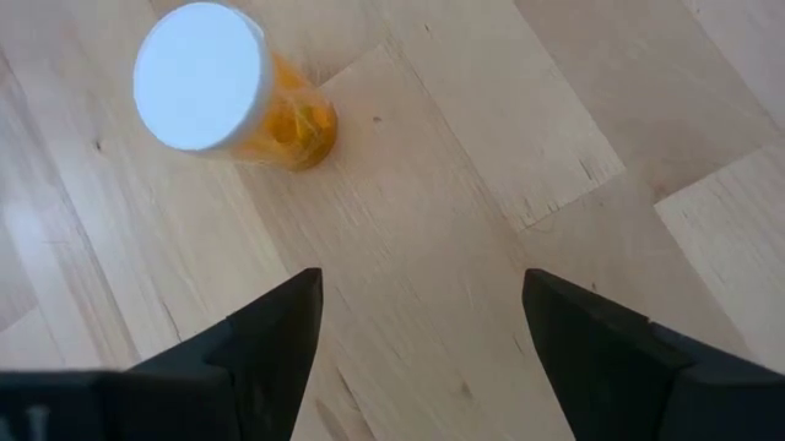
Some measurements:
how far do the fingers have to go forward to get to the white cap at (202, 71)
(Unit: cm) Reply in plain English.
Still 3.0 cm.
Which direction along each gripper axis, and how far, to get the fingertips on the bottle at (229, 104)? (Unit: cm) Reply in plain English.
You'd move 5.8 cm to the left, 4.7 cm up and 2.3 cm forward.
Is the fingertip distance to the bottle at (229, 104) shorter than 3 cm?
No.
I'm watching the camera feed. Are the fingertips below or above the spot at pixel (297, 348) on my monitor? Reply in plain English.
In the frame, the fingertips are above the spot at pixel (297, 348).
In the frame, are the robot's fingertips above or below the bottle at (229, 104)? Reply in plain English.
In the frame, the robot's fingertips are below the bottle at (229, 104).
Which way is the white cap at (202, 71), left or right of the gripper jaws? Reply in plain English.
Pretty sure it's left.
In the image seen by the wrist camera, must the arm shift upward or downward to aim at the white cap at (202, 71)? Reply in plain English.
Up, toward the white cap at (202, 71).
